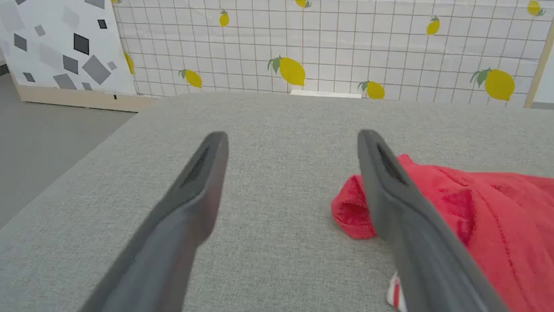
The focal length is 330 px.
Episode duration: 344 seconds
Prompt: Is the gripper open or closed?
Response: The gripper is open, with a clear gap between its two fingers.

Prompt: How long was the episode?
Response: 344 seconds

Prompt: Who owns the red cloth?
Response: The photo can't show who owns it.

Prompt: What margin of depth does the lemon-print panel at pixel (322, 8) have over point (198, 213)?
Response: 31.4 inches.

Prompt: Camera-to-point (115, 71) range?
Response: 45.4 inches.

Prompt: For the log: distance between point (290, 33) and the lemon-print panel at pixel (322, 8)?
Response: 4.7 inches.

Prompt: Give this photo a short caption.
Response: Gripper over red fabric on a grey surface

Prompt: Find the distance between point (229, 73) and the camera.
Response: 41.7 inches.

